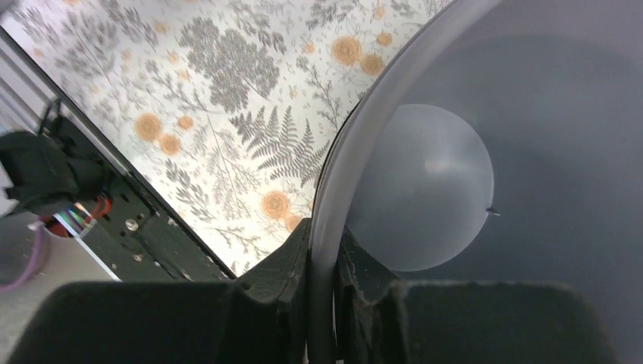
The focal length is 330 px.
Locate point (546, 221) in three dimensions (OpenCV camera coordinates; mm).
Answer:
(139, 22, 203)

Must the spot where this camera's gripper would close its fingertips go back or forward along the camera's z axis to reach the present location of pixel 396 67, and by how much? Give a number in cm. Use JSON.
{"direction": "back", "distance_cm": 4.6}

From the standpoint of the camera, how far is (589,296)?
0.188 meters

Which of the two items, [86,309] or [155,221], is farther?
[155,221]

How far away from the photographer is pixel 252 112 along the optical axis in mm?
463

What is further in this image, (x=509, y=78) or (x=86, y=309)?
(x=509, y=78)

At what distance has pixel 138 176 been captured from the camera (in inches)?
18.90

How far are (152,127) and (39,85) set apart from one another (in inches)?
7.02

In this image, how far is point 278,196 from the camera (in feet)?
1.535

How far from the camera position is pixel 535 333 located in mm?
31

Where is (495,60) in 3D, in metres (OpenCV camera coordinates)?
(0.089, -0.065, 0.169)

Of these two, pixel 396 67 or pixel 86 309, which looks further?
pixel 396 67

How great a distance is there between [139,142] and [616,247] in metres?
0.528

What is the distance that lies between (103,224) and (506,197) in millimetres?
513

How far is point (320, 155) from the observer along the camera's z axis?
463mm

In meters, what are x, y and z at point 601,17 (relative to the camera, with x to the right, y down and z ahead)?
(0.123, -0.075, 0.144)

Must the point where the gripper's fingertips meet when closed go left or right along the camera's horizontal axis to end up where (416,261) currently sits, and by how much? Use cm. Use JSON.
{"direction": "right", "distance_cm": 6.2}

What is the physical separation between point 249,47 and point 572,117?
400mm

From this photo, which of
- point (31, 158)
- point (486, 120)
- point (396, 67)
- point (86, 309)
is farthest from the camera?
point (31, 158)

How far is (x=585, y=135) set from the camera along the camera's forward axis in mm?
183

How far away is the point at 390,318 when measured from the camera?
0.131ft

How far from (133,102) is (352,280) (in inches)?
19.72

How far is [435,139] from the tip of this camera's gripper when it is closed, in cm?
10.0

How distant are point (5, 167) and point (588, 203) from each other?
1.624ft

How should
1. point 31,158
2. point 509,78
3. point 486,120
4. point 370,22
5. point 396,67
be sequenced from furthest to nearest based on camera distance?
point 370,22
point 31,158
point 486,120
point 509,78
point 396,67

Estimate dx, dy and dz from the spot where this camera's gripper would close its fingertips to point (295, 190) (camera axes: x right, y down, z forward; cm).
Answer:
(-4.1, -1.1, 31.7)

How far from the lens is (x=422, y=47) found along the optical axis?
0.101 m
